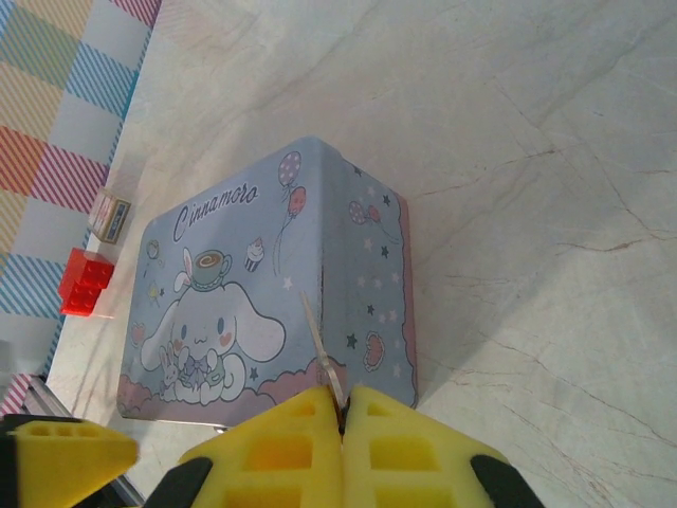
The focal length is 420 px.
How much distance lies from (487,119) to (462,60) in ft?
0.148

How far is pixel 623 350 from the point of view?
155 millimetres

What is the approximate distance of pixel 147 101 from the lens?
0.589 metres

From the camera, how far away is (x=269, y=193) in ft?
0.660

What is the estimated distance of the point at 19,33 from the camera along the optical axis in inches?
23.62

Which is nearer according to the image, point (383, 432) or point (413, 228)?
point (383, 432)

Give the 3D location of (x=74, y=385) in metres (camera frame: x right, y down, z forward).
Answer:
(-0.321, 0.161, 0.510)

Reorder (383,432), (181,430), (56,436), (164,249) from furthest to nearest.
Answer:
(181,430) > (164,249) > (56,436) > (383,432)

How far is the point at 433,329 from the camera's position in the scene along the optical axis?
209mm

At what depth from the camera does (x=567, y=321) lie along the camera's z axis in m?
0.169

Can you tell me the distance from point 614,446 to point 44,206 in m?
0.742

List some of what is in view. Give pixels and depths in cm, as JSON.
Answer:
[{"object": "cartoon puppy", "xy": [251, 326], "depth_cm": 18.6}, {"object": "thin dark grey metal key", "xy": [319, 340], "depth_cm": 15.2}]

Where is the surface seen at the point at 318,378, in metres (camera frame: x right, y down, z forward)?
(-0.005, 0.045, 0.152)

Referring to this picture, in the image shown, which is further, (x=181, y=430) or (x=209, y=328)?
(x=181, y=430)

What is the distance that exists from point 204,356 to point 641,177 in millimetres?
207

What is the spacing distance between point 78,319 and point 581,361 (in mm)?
594

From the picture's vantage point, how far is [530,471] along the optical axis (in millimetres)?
165

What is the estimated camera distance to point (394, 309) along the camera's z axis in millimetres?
203
